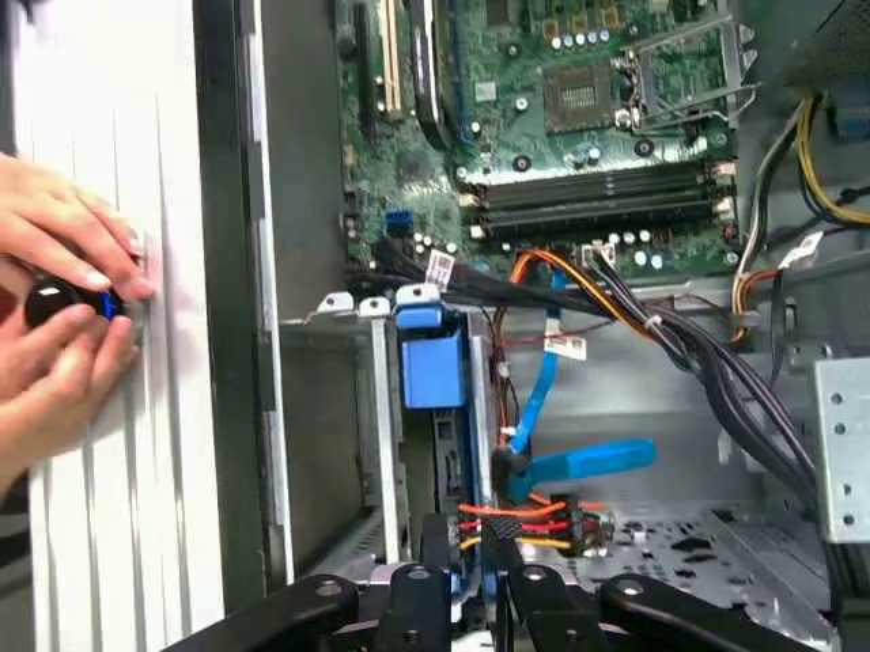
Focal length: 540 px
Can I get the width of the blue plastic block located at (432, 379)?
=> 0.023 meters
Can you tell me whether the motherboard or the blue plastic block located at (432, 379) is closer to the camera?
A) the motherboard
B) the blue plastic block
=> B
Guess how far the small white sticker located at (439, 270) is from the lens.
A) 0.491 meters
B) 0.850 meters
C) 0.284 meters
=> C
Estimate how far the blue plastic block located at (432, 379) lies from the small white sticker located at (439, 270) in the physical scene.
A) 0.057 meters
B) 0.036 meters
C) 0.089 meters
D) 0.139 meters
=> C
